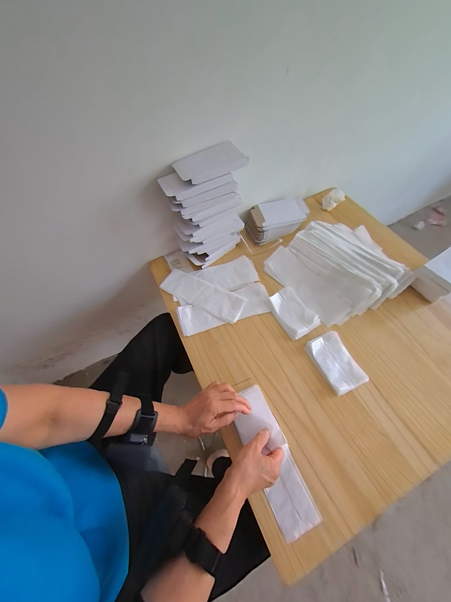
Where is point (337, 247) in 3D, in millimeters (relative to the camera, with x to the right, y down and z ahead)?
(314, -149, 574)

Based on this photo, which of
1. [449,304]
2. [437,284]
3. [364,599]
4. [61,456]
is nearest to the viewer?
[61,456]

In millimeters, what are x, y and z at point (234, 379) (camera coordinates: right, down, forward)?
(20, 188, 489)

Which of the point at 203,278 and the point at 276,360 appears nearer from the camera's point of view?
the point at 276,360

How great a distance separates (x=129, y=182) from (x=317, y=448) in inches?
27.10

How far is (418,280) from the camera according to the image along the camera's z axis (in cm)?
51.8

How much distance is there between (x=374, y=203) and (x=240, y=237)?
2.764 feet

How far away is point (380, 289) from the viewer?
49.3 centimetres

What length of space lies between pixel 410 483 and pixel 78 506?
0.56m

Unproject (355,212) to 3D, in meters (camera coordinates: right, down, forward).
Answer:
(0.450, -0.306, 0.709)

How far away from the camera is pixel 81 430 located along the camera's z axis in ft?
0.98

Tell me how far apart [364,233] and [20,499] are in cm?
86.6

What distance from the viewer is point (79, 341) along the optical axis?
2.633 ft

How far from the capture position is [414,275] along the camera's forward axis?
52.0 cm

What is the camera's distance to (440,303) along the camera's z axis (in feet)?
1.79

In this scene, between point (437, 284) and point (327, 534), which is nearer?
point (327, 534)

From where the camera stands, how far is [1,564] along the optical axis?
181 mm

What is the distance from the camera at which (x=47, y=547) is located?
21.8 cm

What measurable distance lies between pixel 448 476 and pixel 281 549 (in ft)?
2.36

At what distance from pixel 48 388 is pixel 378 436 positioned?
59.5 centimetres

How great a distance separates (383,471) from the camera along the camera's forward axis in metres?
0.39

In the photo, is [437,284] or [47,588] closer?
[47,588]

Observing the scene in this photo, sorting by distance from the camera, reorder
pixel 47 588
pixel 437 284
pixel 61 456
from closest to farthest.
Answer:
pixel 47 588 → pixel 61 456 → pixel 437 284
